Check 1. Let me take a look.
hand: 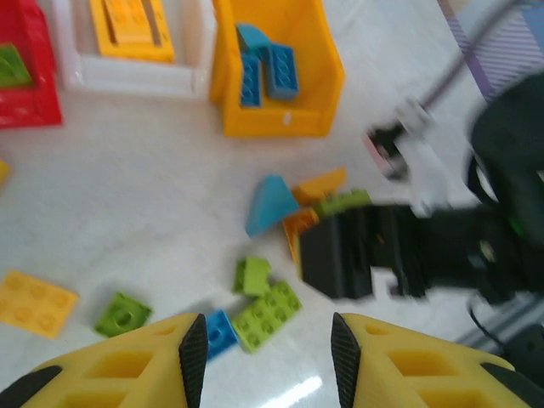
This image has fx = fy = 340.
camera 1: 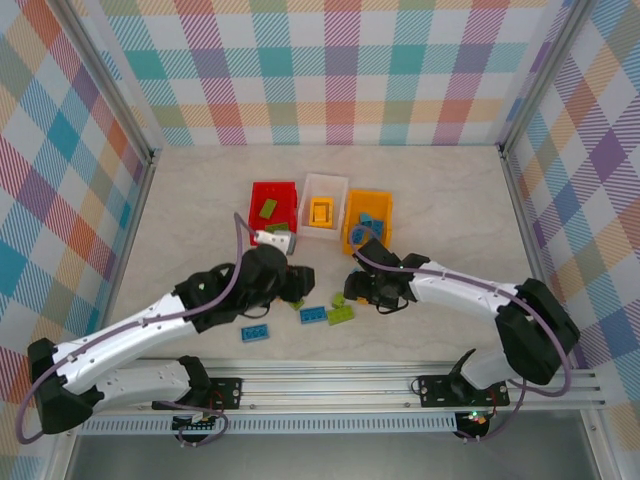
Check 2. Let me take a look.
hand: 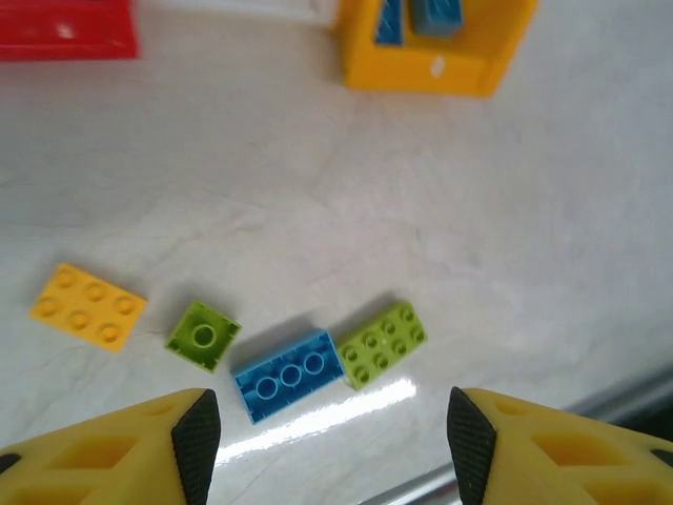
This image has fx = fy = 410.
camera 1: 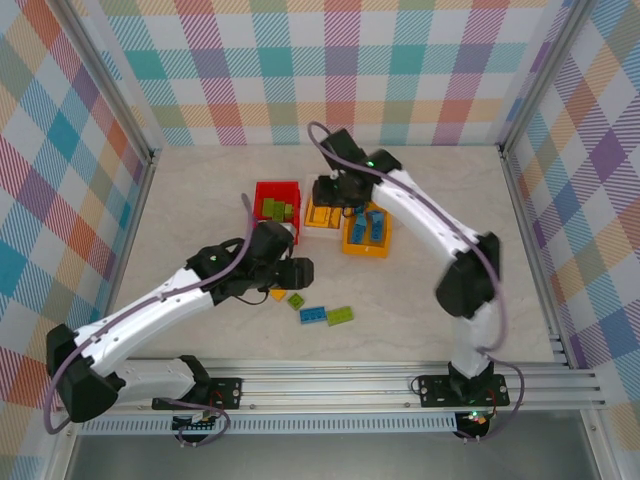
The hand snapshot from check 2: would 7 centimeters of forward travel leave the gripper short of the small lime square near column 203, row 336 Yes.
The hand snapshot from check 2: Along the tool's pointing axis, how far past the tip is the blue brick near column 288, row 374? The along-axis distance from the fingertips to the blue brick near column 288, row 374 works out to 12.9 centimeters.
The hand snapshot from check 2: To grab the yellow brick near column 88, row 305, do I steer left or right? The side of the gripper that the yellow brick near column 88, row 305 is on is the left.
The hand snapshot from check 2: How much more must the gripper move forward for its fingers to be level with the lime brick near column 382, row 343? The along-axis distance from the fingertips to the lime brick near column 382, row 343 works out to 15.3 centimeters.
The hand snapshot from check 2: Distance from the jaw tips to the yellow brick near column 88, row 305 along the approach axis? The remaining forward travel before the fingers are even with the yellow brick near column 88, row 305 is 11.6 centimeters.
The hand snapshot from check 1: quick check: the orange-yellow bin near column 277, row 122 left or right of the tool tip To grasp the orange-yellow bin near column 277, row 122, the jaws have to slide right.
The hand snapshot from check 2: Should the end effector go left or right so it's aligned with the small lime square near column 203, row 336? To bring the tool in line with the small lime square near column 203, row 336, nudge it left.
